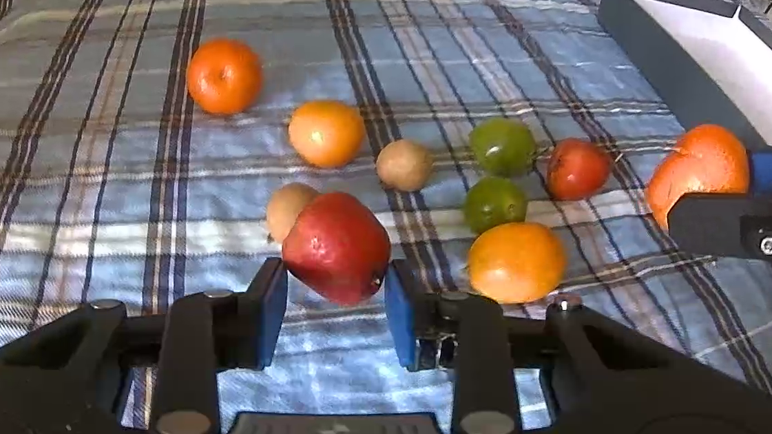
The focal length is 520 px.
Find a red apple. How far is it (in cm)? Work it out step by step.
Position in the image: (336, 249)
Edges: (311, 287), (369, 210)
Size in the image = √((369 − 311)² + (287 − 210)²) = 96 px
Actual size ≈ 2.9 cm
Depth = focal length × actual size / size in the image = 520 × 2.9 / 96 = 15.7 cm
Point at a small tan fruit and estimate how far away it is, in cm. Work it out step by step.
Position in the image: (405, 164)
Edges: (377, 157), (431, 172)
Size in the image = √((431 − 377)² + (172 − 157)²) = 56 px
Actual size ≈ 2.5 cm
Depth = focal length × actual size / size in the image = 520 × 2.5 / 56 = 23.2 cm
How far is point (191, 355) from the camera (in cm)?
7.7
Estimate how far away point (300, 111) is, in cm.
23.4
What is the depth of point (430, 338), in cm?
10.1
